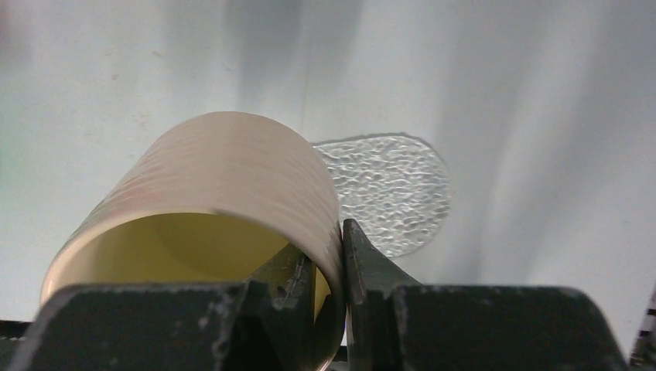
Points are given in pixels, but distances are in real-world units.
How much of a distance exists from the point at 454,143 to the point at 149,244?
261mm

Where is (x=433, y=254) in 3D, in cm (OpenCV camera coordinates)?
(10.1, 6.6, 32.6)

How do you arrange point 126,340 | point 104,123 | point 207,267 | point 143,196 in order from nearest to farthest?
point 126,340 < point 143,196 < point 207,267 < point 104,123

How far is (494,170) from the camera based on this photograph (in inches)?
12.49

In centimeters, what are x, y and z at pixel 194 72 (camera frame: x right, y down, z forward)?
(-10.9, -9.2, 26.5)

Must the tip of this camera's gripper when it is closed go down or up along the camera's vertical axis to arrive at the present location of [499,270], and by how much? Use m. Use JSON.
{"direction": "down", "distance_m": 0.068}

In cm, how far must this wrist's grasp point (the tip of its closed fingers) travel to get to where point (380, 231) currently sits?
17.2

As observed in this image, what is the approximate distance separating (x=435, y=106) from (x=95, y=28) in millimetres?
281

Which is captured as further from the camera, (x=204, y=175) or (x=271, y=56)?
(x=271, y=56)

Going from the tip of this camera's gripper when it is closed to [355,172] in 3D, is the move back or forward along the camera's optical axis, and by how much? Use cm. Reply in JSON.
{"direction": "forward", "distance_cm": 14.9}

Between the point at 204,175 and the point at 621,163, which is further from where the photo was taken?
the point at 621,163

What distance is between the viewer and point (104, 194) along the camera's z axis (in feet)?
0.896

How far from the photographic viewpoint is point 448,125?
0.302m

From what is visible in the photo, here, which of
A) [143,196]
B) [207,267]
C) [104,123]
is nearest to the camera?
[143,196]

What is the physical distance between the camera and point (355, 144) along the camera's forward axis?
0.964ft

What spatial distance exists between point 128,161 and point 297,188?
222 millimetres

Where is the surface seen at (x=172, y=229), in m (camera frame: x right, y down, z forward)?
(-0.074, 0.020, 0.155)

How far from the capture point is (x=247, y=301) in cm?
3.9

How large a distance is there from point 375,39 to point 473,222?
195 millimetres

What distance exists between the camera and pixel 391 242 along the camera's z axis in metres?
0.317

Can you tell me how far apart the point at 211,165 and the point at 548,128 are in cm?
33.0

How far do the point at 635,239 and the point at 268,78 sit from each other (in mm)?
417

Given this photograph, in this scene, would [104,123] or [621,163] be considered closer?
[104,123]

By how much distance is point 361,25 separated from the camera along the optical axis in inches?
10.82

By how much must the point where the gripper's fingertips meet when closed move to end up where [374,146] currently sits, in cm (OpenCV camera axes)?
(4.0, -5.3, 14.7)

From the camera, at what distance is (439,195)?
31.4 cm

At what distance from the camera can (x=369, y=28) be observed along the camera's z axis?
276mm
